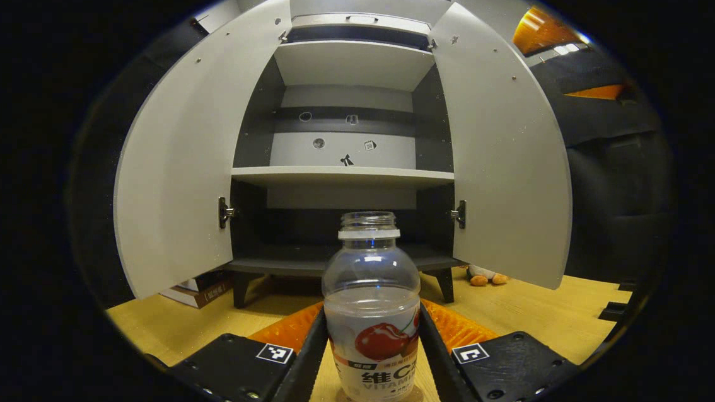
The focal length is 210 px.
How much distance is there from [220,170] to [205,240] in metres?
0.132

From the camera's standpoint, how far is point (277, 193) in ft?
1.935

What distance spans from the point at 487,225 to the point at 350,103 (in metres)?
0.604

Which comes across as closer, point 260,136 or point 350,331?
point 350,331

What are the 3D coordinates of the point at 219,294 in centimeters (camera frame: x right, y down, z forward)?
(-36.0, 25.9, 37.2)

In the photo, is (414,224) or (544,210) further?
(414,224)

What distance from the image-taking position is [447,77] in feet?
1.233

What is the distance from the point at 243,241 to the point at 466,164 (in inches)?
20.24

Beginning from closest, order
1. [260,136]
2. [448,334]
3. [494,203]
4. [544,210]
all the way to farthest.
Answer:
[448,334] → [544,210] → [494,203] → [260,136]

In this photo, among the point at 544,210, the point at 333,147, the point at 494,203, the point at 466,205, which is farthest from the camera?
the point at 333,147

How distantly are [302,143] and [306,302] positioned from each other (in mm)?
524

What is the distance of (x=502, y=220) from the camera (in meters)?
0.248

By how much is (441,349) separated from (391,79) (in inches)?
30.45

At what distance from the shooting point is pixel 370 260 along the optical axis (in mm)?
103

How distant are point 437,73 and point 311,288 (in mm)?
773

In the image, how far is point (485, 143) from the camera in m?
0.285

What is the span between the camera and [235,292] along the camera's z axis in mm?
332

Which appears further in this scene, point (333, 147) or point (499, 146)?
point (333, 147)

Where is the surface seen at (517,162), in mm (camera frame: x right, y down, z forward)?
(224, -67, 214)

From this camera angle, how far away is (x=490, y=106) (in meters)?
0.254

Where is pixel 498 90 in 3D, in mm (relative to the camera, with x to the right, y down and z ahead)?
(225, -216, 224)

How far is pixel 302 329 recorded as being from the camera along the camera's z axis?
0.306 feet

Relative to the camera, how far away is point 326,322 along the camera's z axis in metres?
0.108
